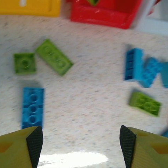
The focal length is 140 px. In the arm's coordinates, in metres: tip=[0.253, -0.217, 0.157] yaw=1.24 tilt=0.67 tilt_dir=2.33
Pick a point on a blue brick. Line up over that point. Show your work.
Blue brick: at (33, 106)
Where the gripper would land: (52, 112)
Offset right in the image ≈ -0.031 m
Offset up in the image ≈ 0.010 m
Image right, in the arm's axes = (cos(yaw), sin(yaw)) = (cos(1.24), sin(1.24)) = (0.325, 0.946)
Image up, in the arm's axes = (-sin(yaw), cos(yaw)) = (-0.946, 0.325)
Move = offset right × image right + offset up × image up = -0.031 × (0.325, 0.946) + 0.010 × (-0.946, 0.325) = (-0.020, -0.026) m
Goal = tip + move = (0.253, -0.217) + (-0.020, -0.026) = (0.233, -0.243) m
Length of the move = √((-0.020)² + (-0.026)²) = 0.033 m
Lined up before the move (within 0.02 m)? 0.033 ≥ 0.02, so no
